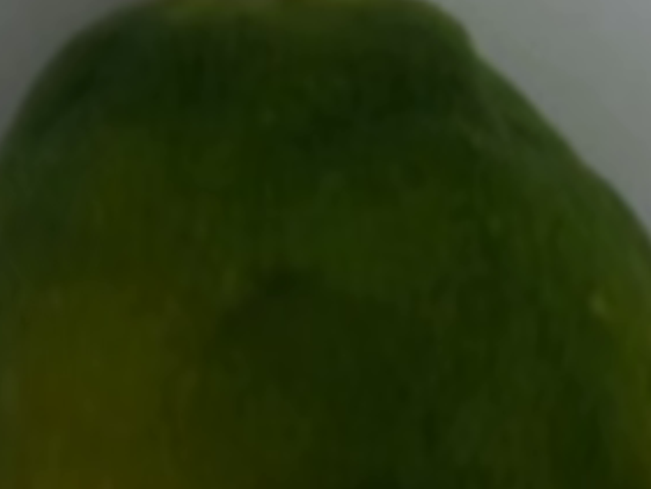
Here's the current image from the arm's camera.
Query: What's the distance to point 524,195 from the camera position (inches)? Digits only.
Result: 3.4
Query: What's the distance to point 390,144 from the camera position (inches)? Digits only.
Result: 3.4
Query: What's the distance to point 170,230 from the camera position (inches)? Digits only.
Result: 3.4
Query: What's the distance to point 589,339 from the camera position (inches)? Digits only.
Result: 3.4
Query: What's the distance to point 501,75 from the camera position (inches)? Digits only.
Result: 4.8
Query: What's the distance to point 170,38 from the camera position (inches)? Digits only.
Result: 3.6
